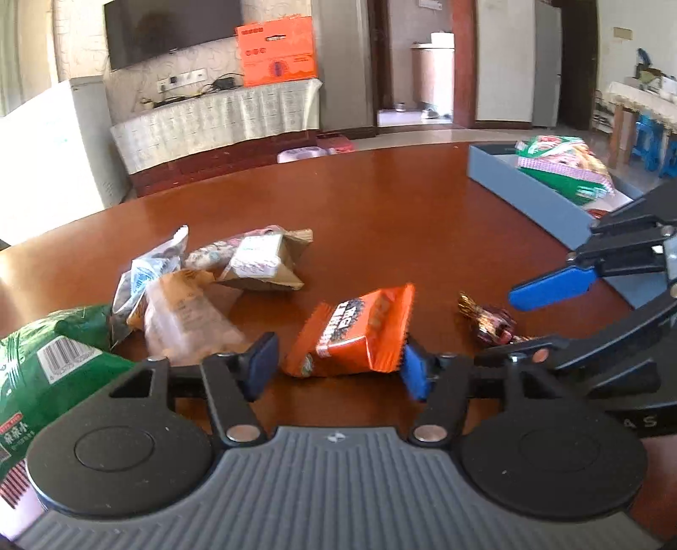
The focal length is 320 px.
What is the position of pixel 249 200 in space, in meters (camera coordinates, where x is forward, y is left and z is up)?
(0.346, 0.103, 0.076)

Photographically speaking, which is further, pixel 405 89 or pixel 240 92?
pixel 405 89

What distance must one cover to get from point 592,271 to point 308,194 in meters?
0.288

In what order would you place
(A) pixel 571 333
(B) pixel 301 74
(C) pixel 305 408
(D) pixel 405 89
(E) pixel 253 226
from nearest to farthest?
(C) pixel 305 408
(A) pixel 571 333
(E) pixel 253 226
(B) pixel 301 74
(D) pixel 405 89

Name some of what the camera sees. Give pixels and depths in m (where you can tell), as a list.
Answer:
- green chips bag (563,169): 0.243 m
- orange snack packet (360,334)
- brown-wrapped cake (262,262): 0.187 m
- grey-blue tray (529,195): 0.261 m
- clear bread packet (182,313)

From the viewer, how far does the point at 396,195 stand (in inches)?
13.03

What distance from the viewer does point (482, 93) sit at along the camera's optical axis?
2.302 m

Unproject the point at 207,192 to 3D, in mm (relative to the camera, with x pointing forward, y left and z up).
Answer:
(379, 172, 98)

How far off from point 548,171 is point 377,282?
0.207m

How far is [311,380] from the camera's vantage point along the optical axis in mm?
159

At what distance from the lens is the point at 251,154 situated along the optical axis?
68.11 inches

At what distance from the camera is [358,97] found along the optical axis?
2046 mm

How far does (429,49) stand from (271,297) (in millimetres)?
3542

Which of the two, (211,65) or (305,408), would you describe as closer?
(305,408)

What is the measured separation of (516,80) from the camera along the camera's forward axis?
2.283 m

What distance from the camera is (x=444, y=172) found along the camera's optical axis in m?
0.382

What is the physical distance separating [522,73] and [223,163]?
2769mm

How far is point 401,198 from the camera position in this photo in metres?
0.326
